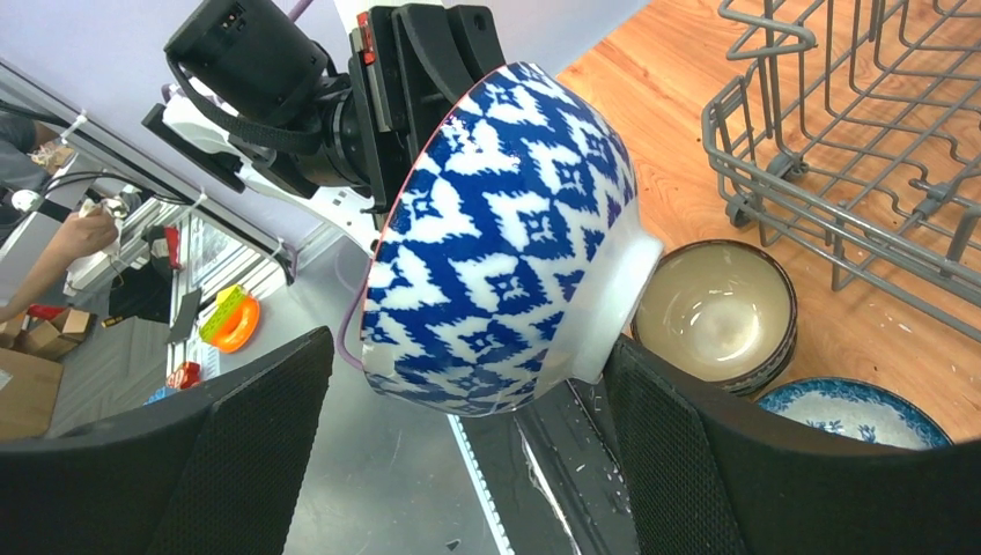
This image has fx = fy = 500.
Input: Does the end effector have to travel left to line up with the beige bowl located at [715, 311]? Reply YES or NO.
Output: NO
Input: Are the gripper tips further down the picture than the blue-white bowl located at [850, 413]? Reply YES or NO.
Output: NO
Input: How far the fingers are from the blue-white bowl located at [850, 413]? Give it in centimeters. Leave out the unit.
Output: 30.6
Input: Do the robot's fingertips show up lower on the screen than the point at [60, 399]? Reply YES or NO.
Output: NO
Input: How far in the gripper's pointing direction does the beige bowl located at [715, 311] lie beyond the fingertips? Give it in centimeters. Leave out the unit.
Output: 15.5
